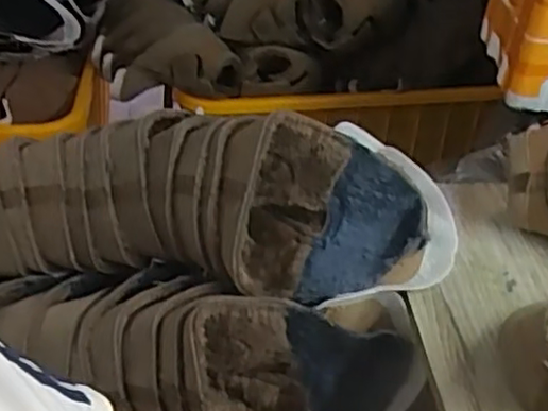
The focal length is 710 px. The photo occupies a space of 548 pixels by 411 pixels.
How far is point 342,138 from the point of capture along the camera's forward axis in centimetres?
73.1

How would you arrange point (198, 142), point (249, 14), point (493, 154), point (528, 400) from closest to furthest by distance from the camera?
point (528, 400) → point (198, 142) → point (493, 154) → point (249, 14)

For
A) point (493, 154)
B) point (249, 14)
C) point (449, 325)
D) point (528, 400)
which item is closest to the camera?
point (528, 400)

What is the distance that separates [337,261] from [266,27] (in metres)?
0.693

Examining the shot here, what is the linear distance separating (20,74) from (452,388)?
114.9 cm

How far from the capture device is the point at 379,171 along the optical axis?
733 mm

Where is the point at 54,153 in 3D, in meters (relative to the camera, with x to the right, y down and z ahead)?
(-0.247, -0.059, 0.801)

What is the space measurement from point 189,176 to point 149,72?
685 mm

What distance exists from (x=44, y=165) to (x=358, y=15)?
71.9 centimetres

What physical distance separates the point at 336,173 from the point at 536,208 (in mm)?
227

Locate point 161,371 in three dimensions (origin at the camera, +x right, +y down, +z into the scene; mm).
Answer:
(-110, 163, 695)

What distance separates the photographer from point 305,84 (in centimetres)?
141.2

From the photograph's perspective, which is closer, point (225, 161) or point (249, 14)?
point (225, 161)

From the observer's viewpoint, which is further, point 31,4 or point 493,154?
point 31,4

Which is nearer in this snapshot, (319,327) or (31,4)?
(319,327)

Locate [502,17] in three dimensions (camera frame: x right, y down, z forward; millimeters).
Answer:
(343, -282, 1074)

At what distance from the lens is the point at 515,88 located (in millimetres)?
943

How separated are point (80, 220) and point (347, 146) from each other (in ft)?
1.001

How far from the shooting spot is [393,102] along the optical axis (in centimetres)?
143.2

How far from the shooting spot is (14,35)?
4.184ft

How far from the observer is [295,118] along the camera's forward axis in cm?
73.0

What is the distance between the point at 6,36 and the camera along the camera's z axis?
4.193ft

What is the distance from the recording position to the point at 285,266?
2.451ft
